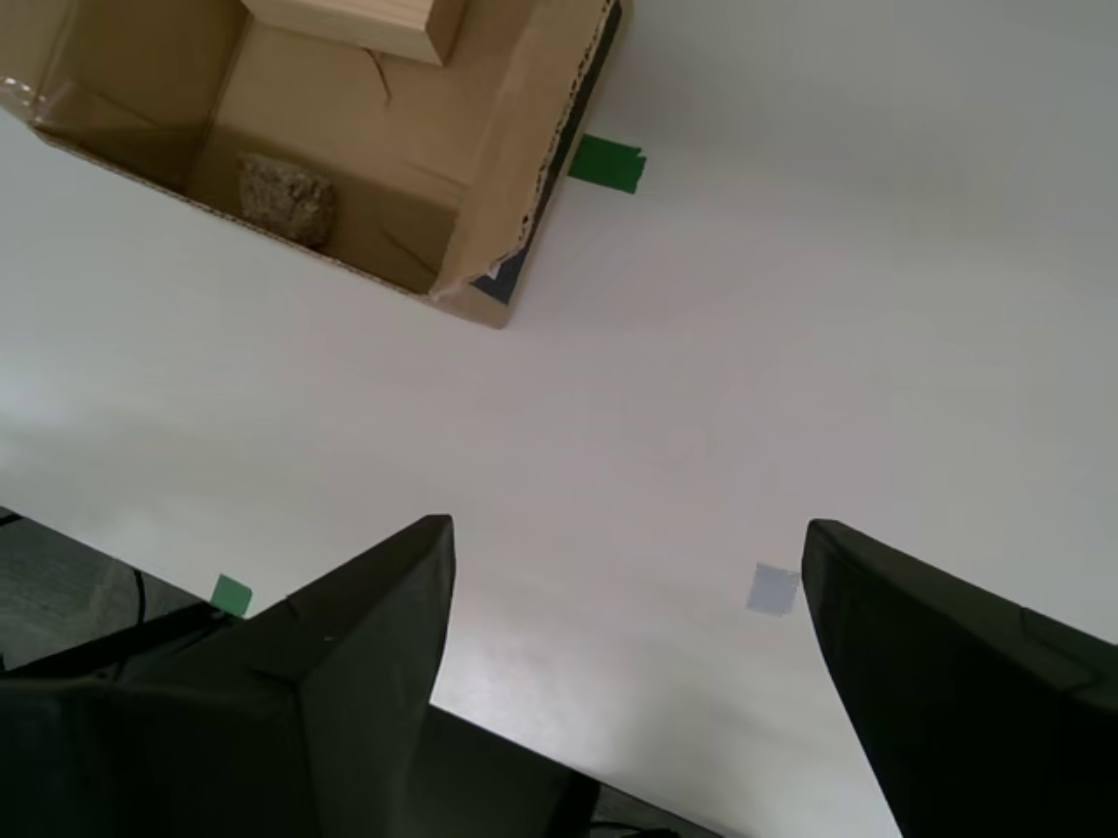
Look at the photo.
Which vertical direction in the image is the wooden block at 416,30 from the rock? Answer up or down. up
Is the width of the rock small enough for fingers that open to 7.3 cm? yes
